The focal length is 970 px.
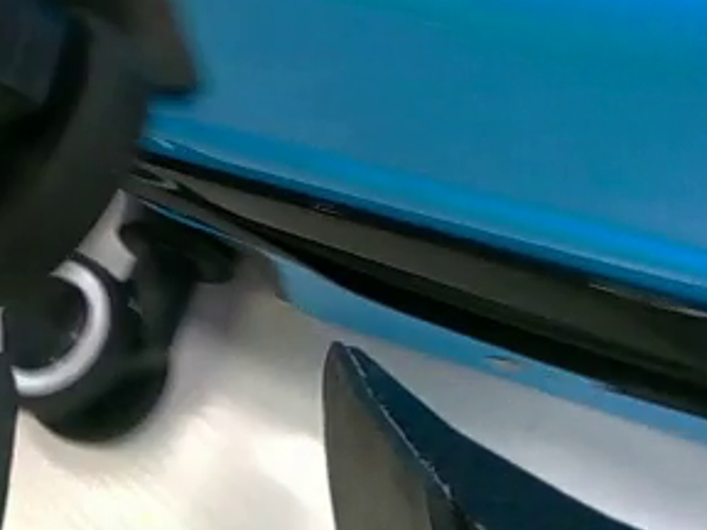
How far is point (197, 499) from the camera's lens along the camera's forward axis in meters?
0.32

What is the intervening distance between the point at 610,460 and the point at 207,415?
0.13m

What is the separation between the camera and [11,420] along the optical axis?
0.14 meters

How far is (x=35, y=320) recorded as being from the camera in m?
0.31

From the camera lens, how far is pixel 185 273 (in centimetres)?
31.9

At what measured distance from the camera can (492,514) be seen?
0.288ft

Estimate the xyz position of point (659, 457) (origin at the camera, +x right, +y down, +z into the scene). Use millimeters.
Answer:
(94, 61, 323)

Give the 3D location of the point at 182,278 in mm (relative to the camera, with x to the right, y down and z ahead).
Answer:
(-57, 5, 319)

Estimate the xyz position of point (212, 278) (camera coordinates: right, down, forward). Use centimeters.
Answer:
(-5.0, 0.5, 33.6)

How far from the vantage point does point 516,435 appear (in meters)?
0.33

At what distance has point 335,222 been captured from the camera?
0.741 ft

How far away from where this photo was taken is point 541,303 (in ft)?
0.72

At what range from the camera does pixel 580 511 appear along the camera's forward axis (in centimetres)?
9.1

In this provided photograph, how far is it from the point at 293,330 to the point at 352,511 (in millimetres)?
216
